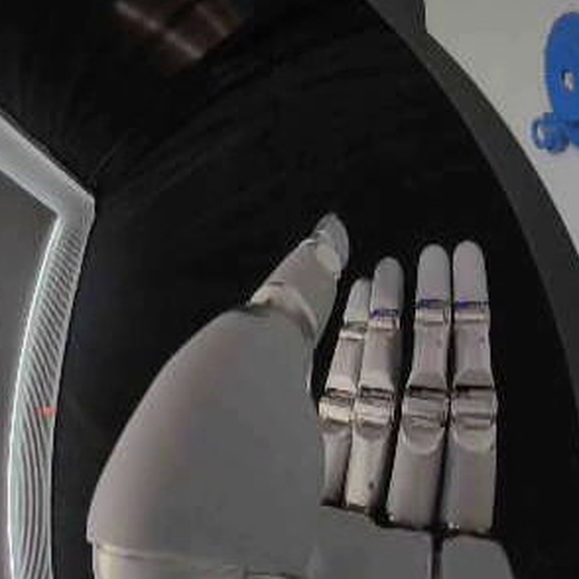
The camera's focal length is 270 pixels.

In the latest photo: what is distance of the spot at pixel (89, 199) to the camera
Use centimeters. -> 145.2 cm
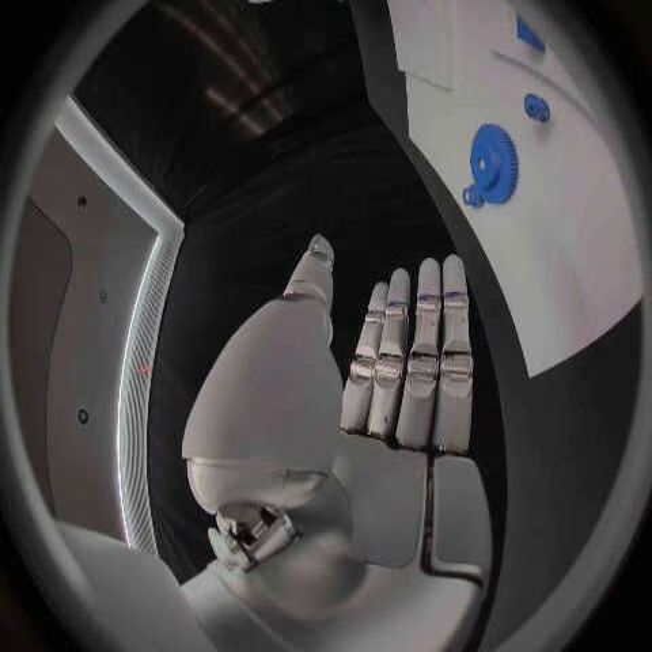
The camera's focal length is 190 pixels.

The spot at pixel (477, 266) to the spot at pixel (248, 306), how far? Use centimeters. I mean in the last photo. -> 83.9 cm
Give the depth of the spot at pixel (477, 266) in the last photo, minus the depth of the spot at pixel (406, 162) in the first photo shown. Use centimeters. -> -53.0 cm
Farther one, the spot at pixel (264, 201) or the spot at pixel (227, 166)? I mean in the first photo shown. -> The spot at pixel (227, 166)
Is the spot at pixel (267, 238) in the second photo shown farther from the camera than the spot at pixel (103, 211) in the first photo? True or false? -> False
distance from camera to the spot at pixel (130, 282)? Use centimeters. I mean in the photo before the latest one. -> 101.5 cm
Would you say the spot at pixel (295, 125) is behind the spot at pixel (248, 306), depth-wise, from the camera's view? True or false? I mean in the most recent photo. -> True
